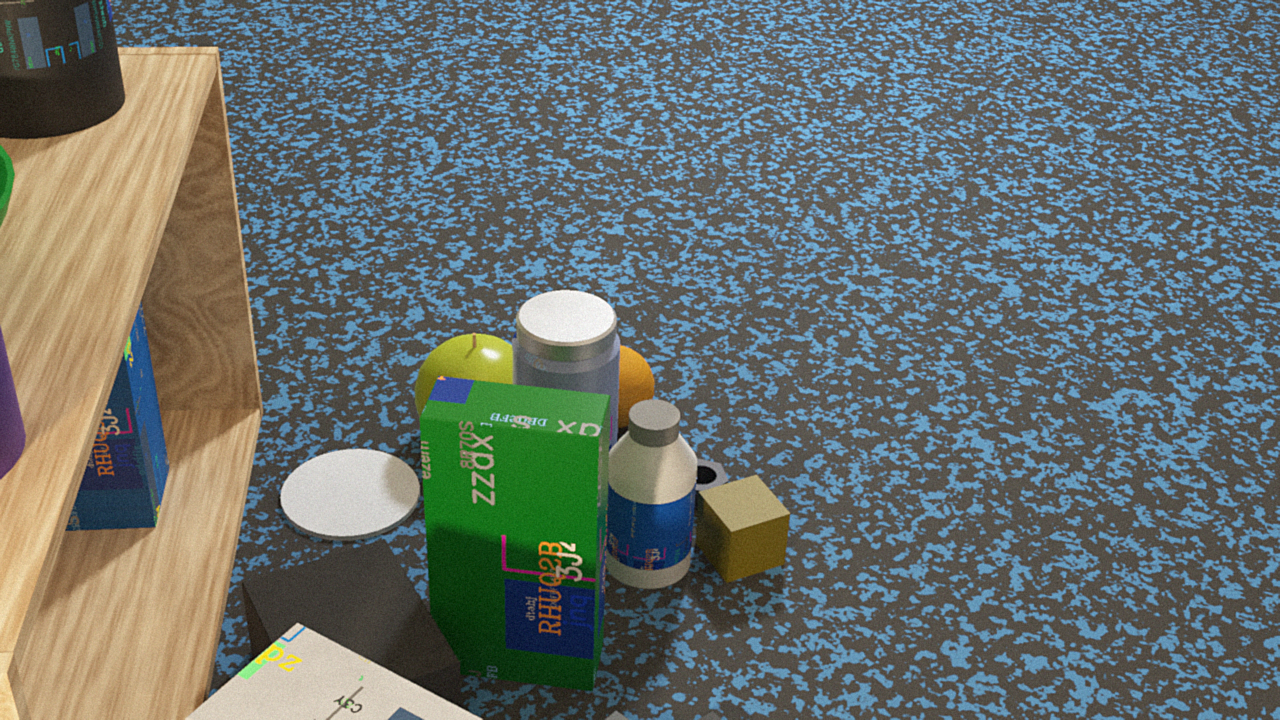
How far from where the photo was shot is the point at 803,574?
38.58 inches

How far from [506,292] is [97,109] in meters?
0.439

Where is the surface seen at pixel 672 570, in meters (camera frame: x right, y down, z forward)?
(0.020, 0.129, 0.962)

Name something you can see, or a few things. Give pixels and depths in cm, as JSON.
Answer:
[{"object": "box", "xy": [517, 528], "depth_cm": 83.0}, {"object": "cube", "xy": [742, 528], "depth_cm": 95.1}]

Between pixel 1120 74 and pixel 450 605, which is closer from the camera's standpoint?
pixel 450 605

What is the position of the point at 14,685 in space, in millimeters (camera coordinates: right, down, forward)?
(-211, 110, 530)

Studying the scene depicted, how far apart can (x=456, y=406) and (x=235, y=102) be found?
2.641 feet

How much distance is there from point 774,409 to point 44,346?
1.866 feet

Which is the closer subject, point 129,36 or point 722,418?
point 722,418

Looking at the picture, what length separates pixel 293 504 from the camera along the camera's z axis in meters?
1.012

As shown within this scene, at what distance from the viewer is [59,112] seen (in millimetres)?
837

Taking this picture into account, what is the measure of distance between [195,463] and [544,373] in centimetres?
25.6

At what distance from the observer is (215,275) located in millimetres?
1024

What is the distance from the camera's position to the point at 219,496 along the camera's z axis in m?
1.007

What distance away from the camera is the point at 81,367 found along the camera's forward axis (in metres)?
0.668

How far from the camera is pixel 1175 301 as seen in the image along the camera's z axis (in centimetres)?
126.5

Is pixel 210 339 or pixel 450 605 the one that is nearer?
pixel 450 605

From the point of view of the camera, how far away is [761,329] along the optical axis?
3.967 ft
